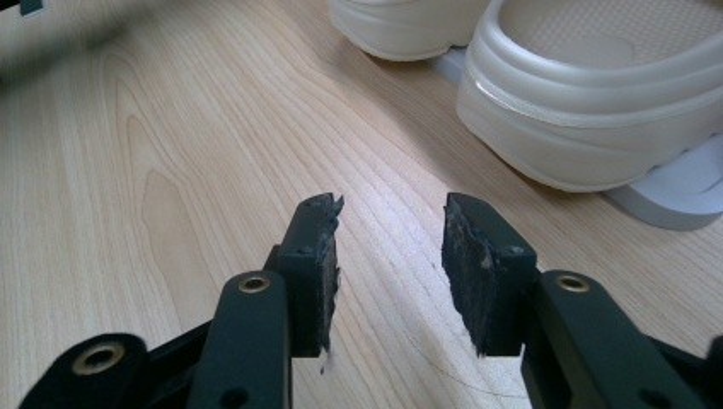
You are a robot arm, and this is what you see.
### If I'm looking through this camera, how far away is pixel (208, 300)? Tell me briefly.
Its depth is about 16.5cm.

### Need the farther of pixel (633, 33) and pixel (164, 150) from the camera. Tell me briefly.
Farther: pixel (164, 150)

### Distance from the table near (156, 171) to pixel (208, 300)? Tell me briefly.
~9.4cm

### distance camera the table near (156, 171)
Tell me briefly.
About 21.4cm from the camera.

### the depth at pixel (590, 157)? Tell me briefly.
Close to 13.1cm.

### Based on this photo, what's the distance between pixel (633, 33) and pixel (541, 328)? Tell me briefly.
Roughly 15.2cm in a straight line.

